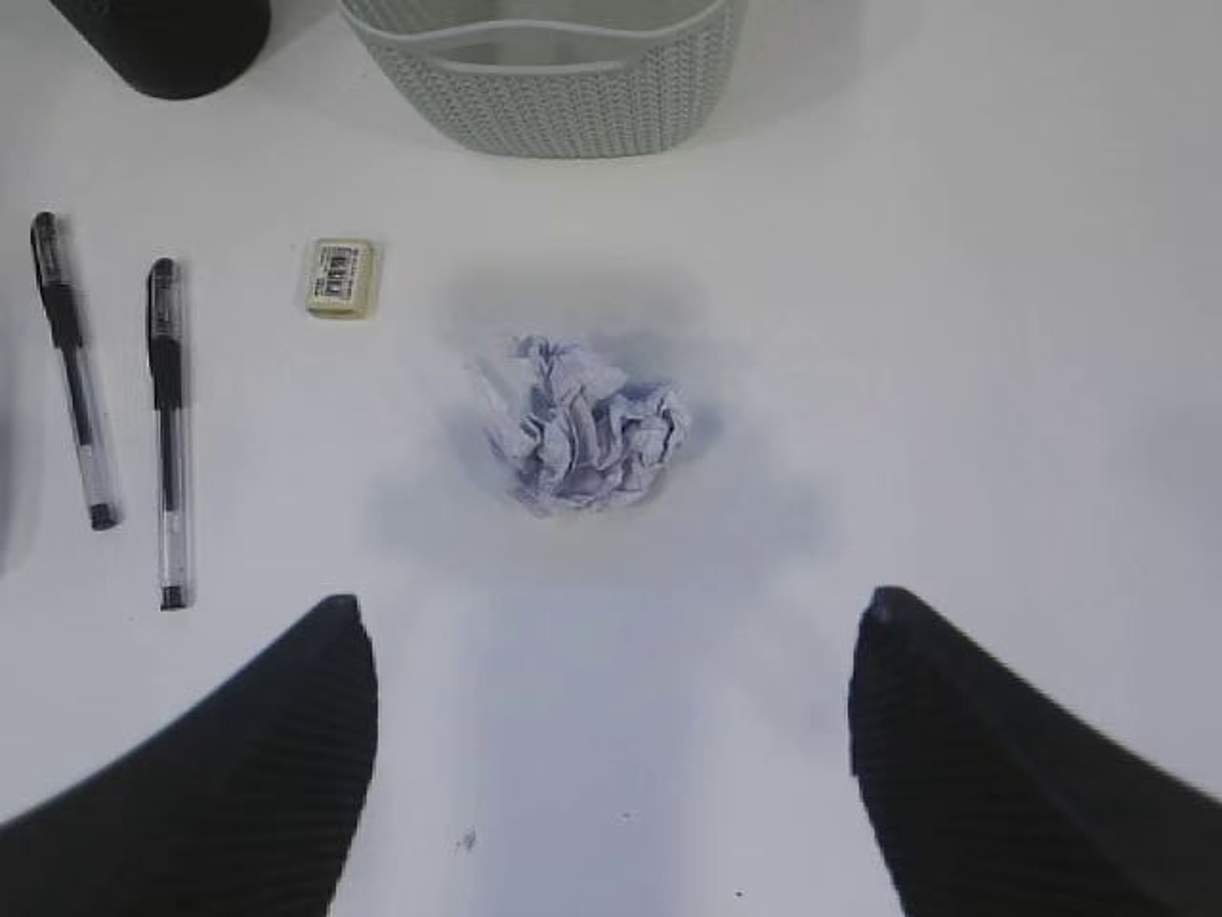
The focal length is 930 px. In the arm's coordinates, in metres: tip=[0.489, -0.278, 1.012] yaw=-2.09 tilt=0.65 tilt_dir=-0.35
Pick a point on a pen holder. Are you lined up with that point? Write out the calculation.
Pen holder: pixel (176, 48)
Spot straight below the gripper: (674, 619)
Offset right in the picture ≈ -0.209 m
Offset up in the picture ≈ 0.246 m
Picture right, in the arm's axes = (cos(yaw), sin(yaw)) = (cos(-2.09), sin(-2.09)) = (-0.496, -0.868)
Picture up, in the arm's axes = (-sin(yaw), cos(yaw)) = (0.868, -0.496)
Move = offset right × picture right + offset up × picture up = -0.209 × (-0.496, -0.868) + 0.246 × (0.868, -0.496) = (0.317, 0.059) m
Goal = tip + move = (0.489, -0.278) + (0.317, 0.059) = (0.806, -0.219) m
Distance to move = √(0.317² + 0.059²) = 0.322 m
Lined up (within 0.02 m)? 0.322 ≥ 0.02, so no
